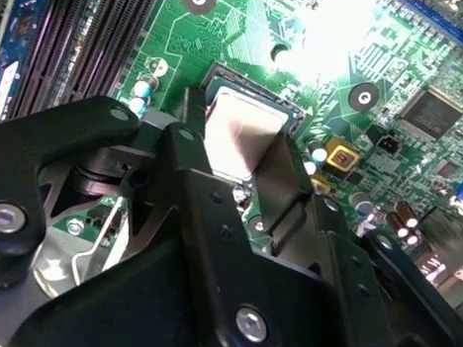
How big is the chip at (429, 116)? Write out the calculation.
Actual size ≈ 1.7 cm
Opposite edges: (418, 132), (444, 97)
Size in the image = √((444 - 418)² + (132 - 97)²) = 44 px
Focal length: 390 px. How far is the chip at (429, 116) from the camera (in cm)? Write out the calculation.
Depth = focal length × actual size / size in the image = 390 × 1.7 / 44 = 15.1 cm
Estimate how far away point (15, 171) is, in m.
0.074
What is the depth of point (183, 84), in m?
0.153
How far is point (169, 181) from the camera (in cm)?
9.5
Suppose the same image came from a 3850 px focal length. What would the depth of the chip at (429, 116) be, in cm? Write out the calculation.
Depth = focal length × actual size / size in the image = 3850 × 1.7 / 44 = 148.8 cm
